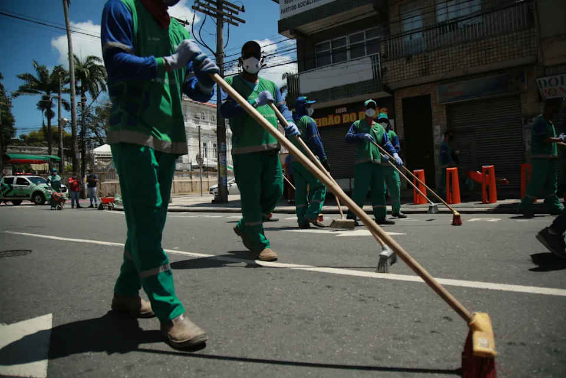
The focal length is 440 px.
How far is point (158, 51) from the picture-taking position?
2.59 m

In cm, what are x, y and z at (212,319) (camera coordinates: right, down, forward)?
(-42, 78, 264)

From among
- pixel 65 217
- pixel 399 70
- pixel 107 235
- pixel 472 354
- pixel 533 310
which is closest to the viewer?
pixel 472 354

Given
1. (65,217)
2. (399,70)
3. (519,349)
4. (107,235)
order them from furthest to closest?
(399,70) > (65,217) > (107,235) > (519,349)

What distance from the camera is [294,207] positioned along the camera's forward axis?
45.6ft

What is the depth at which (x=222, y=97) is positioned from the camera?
4.44m

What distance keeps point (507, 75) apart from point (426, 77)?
2.55m

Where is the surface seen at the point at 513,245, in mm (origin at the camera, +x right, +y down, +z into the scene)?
(2480, 606, 4766)

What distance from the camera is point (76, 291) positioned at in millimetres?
3498

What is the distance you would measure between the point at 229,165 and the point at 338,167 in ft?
138

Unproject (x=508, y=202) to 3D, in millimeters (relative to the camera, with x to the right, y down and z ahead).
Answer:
(5893, 347, 11562)

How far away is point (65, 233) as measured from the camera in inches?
310

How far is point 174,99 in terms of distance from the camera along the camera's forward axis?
8.69ft

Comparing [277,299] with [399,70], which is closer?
[277,299]

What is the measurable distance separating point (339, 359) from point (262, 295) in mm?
1157

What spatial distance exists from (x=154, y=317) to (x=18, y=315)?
961 mm

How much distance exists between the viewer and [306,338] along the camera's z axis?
2281 millimetres

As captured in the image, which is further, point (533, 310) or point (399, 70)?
point (399, 70)

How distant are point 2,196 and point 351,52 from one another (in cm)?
2076

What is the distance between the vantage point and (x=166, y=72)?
253cm

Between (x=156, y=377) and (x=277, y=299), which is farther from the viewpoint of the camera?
(x=277, y=299)

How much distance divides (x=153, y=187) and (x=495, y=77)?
48.2 feet

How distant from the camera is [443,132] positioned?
52.0 feet
